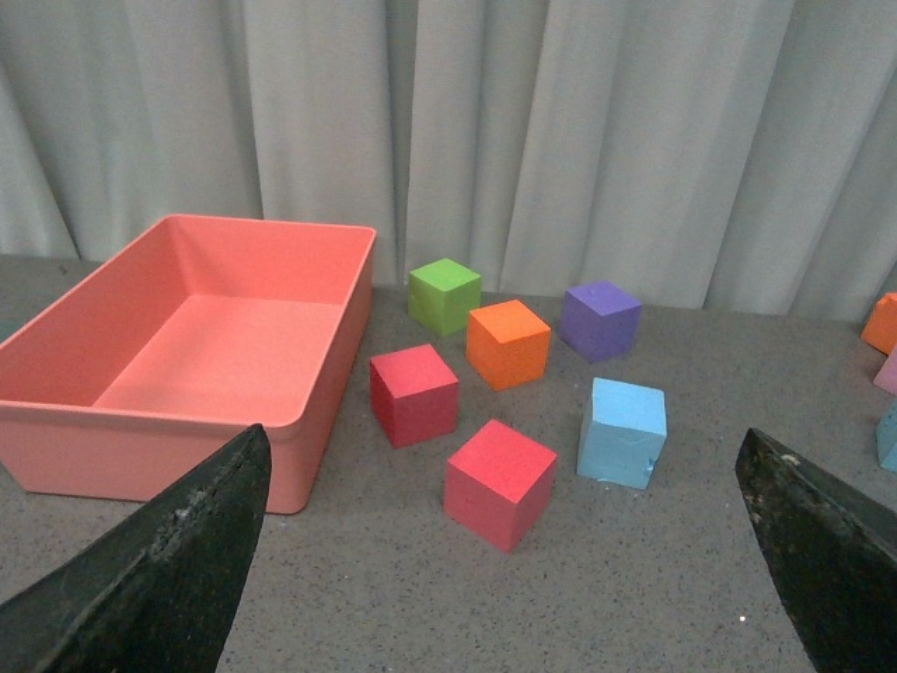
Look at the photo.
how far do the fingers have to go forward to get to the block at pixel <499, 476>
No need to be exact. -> 22 cm more.
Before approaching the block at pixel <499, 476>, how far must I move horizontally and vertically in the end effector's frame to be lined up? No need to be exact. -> Shift 3 cm right and 21 cm down.
